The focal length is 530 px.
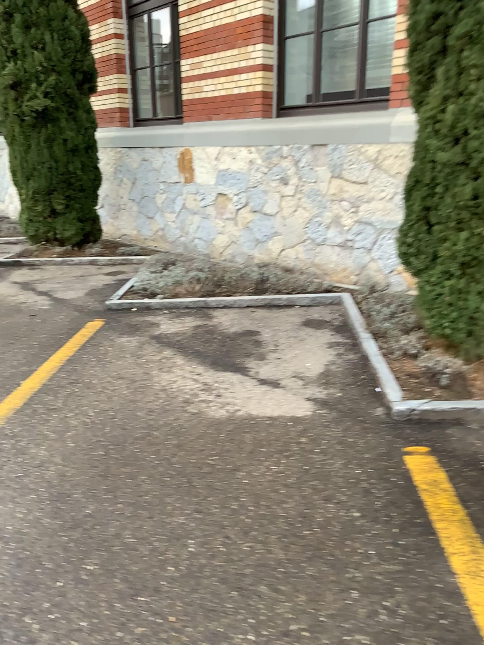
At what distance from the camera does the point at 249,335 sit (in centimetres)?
432

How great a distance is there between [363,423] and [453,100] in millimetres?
1742

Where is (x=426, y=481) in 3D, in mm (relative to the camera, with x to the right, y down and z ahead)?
(810, 726, 2336)

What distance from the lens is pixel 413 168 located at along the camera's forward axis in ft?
10.1

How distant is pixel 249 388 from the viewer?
336cm

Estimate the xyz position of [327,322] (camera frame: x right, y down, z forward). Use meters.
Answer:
(0.73, 0.06, 4.50)

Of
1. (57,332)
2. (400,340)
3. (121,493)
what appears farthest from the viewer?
(57,332)

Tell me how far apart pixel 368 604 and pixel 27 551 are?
4.14 feet

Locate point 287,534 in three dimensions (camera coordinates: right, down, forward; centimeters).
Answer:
(18, 85, 206)

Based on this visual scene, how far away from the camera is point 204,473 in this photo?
2477mm

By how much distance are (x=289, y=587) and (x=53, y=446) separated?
59.3 inches

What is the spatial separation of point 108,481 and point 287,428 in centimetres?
96

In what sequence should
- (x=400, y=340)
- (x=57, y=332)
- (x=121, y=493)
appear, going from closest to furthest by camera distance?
(x=121, y=493)
(x=400, y=340)
(x=57, y=332)

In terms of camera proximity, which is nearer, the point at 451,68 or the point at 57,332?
the point at 451,68

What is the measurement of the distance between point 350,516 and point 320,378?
1.36 metres

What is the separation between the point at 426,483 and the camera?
232 cm

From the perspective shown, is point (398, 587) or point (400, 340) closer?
point (398, 587)

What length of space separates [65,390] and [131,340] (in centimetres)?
95

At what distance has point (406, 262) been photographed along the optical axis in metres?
3.27

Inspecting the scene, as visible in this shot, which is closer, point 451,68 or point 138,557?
point 138,557

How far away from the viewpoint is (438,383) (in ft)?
9.98

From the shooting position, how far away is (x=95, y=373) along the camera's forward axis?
12.1ft

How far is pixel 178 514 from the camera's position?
7.23ft
